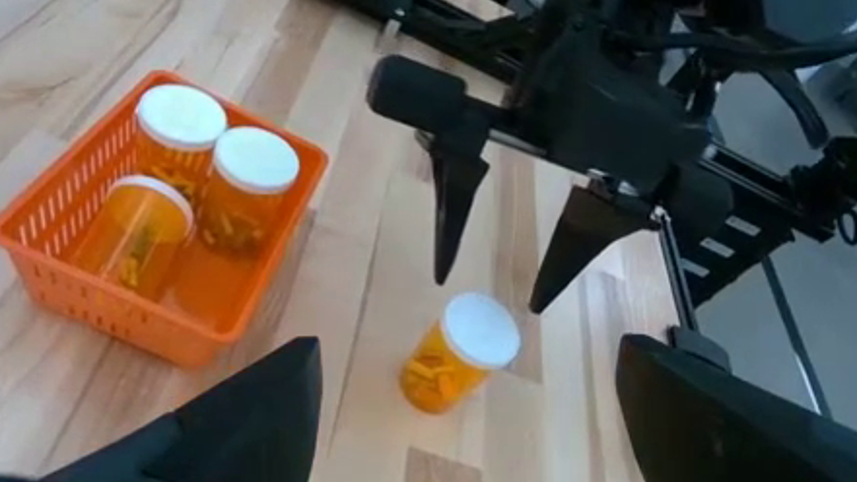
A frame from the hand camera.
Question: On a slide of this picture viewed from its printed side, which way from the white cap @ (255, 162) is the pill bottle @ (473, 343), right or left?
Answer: Right.

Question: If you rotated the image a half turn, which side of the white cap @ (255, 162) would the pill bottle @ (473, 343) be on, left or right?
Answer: Left.

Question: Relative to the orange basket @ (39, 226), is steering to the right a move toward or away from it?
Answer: Away from.

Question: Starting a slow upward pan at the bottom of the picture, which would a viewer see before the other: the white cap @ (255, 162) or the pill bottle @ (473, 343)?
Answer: The pill bottle.

